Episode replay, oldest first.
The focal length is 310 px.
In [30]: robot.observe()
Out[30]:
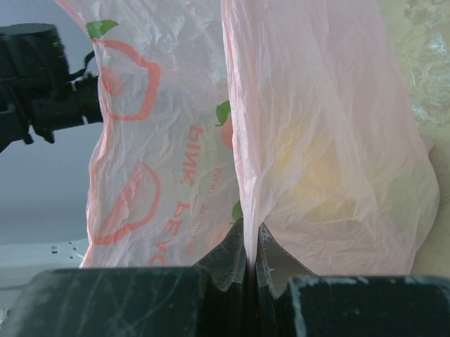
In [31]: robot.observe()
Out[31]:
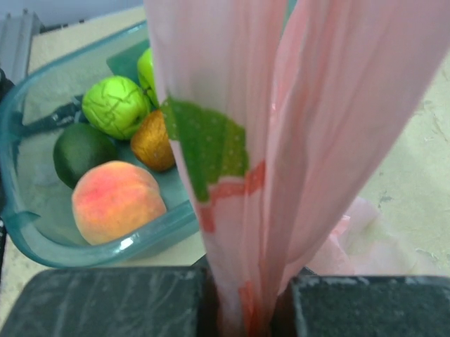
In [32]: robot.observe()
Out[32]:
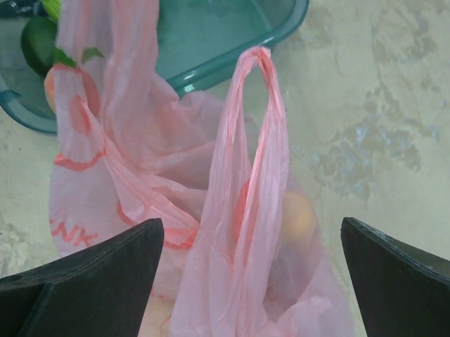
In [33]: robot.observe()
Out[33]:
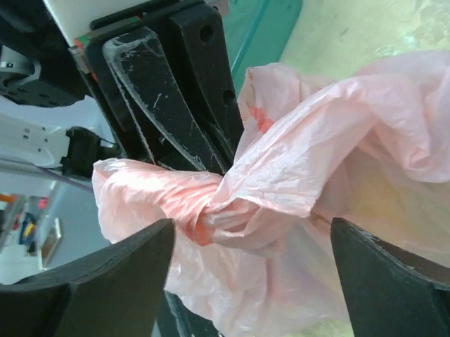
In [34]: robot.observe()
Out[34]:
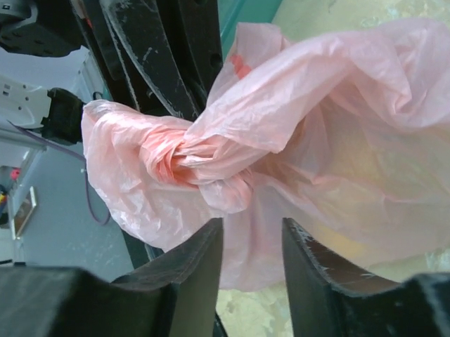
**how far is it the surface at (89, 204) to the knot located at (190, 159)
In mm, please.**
580 millimeters

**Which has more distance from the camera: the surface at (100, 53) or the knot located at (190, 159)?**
the surface at (100, 53)

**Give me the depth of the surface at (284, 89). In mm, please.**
127 millimeters

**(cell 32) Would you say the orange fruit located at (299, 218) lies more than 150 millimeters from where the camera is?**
yes

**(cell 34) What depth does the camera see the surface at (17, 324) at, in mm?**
31 millimeters

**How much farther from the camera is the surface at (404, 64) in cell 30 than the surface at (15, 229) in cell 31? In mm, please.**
90 millimeters

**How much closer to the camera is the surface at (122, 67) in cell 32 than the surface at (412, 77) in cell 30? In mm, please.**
133 millimeters

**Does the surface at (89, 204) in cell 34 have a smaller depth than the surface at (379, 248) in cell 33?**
no

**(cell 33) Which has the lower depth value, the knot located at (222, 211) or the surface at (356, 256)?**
the surface at (356, 256)

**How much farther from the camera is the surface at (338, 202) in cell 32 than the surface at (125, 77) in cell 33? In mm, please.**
235 millimeters

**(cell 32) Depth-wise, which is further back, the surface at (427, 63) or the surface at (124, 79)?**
the surface at (427, 63)

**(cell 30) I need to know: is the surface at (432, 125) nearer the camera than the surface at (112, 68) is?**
no

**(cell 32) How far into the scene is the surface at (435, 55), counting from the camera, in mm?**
419 millimeters

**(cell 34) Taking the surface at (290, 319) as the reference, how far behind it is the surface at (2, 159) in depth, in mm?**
784 millimeters

